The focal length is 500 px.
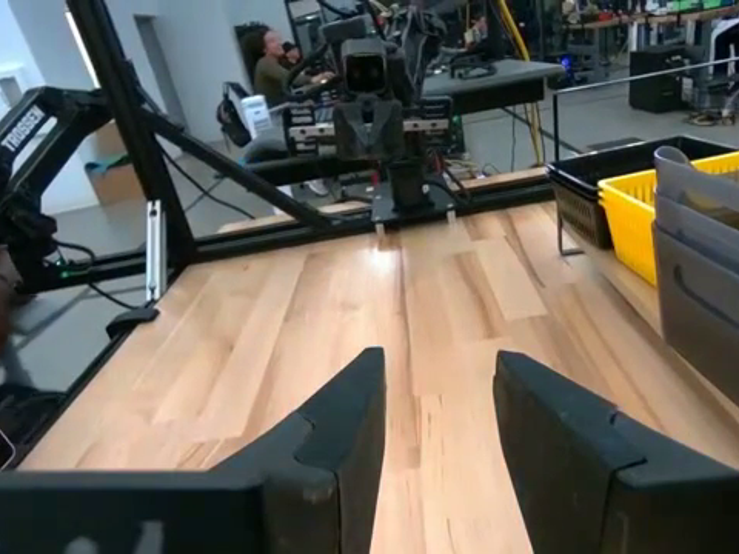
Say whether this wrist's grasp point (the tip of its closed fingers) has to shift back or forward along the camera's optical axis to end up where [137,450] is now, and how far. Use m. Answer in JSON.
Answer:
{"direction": "forward", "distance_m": 0.321}

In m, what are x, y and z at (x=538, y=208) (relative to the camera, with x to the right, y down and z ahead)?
(0.266, -0.108, 0.771)

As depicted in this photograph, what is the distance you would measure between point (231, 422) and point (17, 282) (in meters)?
0.58

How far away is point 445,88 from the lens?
40.14 inches

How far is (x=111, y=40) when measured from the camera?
669mm

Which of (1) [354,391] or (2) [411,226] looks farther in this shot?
(2) [411,226]

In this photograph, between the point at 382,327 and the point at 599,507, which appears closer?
the point at 599,507

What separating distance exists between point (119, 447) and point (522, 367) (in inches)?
17.32

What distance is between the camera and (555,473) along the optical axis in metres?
0.07

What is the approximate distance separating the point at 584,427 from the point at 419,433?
0.33 metres

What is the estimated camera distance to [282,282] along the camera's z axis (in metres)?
0.70

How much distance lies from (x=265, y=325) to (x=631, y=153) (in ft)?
1.50

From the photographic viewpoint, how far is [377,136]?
0.53m

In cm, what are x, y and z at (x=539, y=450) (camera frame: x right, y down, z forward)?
(2.7, 2.8, 7.8)

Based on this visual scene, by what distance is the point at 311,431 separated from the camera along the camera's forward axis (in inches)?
2.67

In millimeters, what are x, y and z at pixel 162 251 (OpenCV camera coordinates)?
(-294, -36, 732)

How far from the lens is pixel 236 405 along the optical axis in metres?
0.46

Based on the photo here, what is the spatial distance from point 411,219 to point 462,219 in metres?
0.09

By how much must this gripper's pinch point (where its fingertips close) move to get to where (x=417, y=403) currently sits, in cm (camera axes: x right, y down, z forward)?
(2.3, 8.6, 30.4)

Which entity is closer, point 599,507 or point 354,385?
point 599,507

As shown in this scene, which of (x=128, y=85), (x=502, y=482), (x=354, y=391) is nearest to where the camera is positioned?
(x=354, y=391)

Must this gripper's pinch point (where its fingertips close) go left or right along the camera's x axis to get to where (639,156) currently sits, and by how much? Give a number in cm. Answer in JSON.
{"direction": "right", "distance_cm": 28.0}

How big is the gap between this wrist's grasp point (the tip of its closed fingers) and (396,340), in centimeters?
40.2

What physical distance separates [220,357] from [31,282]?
46.1 cm

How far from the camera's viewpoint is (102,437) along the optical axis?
0.45 metres

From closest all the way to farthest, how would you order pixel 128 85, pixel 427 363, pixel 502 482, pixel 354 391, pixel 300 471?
pixel 300 471 → pixel 354 391 → pixel 502 482 → pixel 427 363 → pixel 128 85

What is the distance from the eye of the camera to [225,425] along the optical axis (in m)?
0.44
